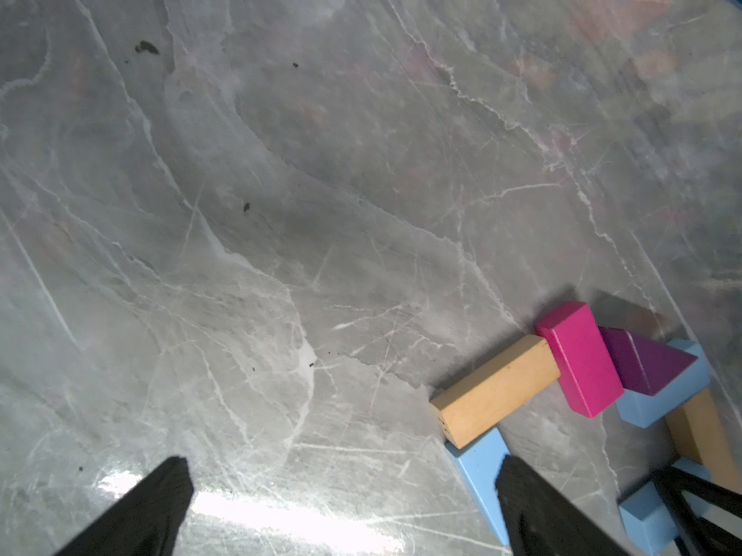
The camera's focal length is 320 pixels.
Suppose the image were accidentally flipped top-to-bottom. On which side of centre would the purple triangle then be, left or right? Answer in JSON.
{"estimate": "right"}
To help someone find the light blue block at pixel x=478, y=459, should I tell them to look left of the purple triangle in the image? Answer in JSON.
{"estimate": "yes"}
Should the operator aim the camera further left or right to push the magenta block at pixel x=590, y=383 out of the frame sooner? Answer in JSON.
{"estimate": "left"}
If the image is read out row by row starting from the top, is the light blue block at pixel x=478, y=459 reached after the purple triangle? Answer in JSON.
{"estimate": "yes"}
